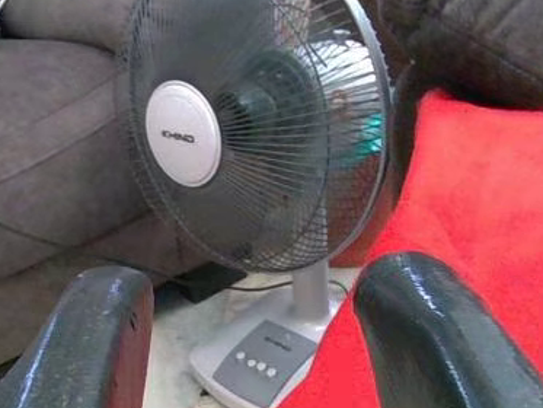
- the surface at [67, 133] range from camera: 69.8 centimetres
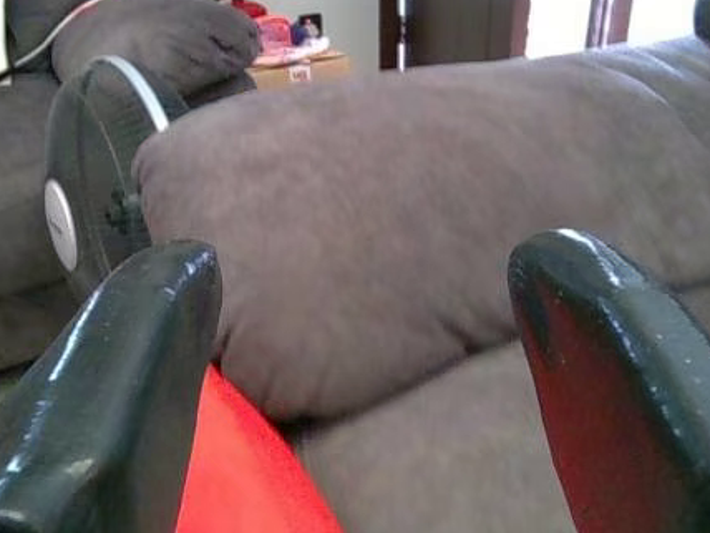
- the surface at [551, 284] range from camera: 9.1 centimetres
